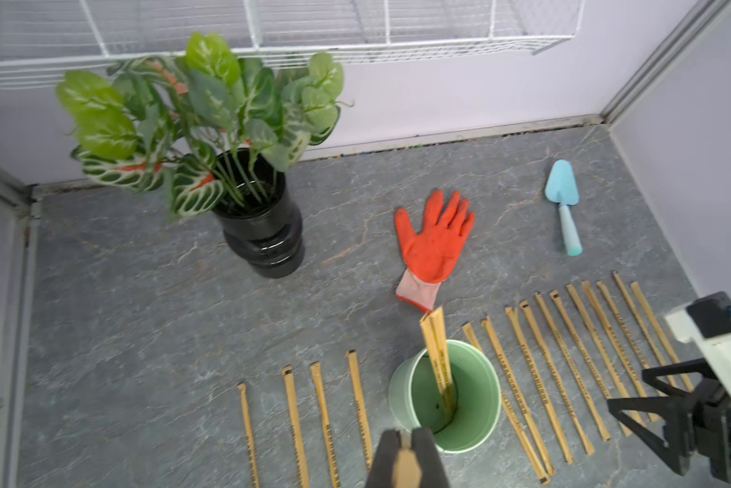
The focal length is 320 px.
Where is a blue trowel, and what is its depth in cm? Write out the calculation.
Position in the image: (562, 192)
Edge pixels: (554, 163), (577, 255)
Size in pixels = √((577 − 554)² + (255 − 163)²) = 95 px
Actual size ≈ 19.5 cm
Distance from the camera = focal length × actual size / size in pixels = 320 × 19.5 / 95 = 65.7 cm
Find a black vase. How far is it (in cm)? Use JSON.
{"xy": [251, 237], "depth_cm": 38.4}
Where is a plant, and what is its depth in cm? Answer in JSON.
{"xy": [208, 98], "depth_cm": 27.7}
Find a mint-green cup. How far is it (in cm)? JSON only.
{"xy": [483, 402], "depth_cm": 38.0}
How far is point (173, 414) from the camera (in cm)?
42.5
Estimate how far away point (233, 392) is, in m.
0.444
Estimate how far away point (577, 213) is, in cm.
64.8
